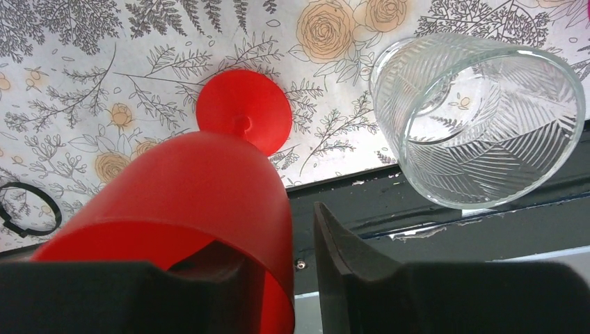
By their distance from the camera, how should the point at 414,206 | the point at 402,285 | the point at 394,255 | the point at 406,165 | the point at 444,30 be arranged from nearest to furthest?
the point at 402,285, the point at 406,165, the point at 444,30, the point at 414,206, the point at 394,255

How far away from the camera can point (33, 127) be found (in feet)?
0.819

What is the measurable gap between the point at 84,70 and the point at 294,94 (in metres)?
0.161

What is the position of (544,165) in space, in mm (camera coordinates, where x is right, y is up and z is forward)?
(105, 2, 125)

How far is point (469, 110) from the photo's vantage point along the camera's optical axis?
8.75 inches

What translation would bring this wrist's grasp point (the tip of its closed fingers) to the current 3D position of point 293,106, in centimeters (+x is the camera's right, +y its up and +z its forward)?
(0.0, 6.7, 8.0)

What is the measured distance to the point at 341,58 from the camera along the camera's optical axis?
0.210 meters

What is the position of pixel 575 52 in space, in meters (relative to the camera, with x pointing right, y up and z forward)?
(0.188, 0.079, 0.200)

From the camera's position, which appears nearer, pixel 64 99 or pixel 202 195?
pixel 202 195

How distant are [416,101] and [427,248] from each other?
215mm

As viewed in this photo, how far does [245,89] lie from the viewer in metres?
0.218

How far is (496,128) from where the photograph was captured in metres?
0.158

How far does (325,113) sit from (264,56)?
0.200ft

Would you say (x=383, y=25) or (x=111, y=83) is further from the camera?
(x=111, y=83)

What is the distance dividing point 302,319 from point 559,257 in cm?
26.6

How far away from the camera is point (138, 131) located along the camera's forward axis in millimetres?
246

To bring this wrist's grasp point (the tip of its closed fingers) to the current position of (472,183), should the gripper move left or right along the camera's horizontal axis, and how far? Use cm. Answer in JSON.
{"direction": "right", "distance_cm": 8.6}

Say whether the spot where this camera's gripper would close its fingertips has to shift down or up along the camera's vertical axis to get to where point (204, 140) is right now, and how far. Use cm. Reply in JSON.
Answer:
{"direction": "up", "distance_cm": 3.1}

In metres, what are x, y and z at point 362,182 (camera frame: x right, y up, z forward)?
(0.057, -0.011, 0.257)

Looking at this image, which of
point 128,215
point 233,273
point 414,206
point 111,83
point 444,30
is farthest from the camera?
point 414,206

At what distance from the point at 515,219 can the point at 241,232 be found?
0.895 ft

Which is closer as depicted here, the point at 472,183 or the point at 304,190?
the point at 472,183

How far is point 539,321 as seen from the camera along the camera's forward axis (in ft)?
0.099

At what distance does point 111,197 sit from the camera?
0.311ft

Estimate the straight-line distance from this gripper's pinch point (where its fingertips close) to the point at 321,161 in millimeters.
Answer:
106

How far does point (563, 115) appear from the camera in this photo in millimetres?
118

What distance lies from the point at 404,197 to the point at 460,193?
0.416 feet
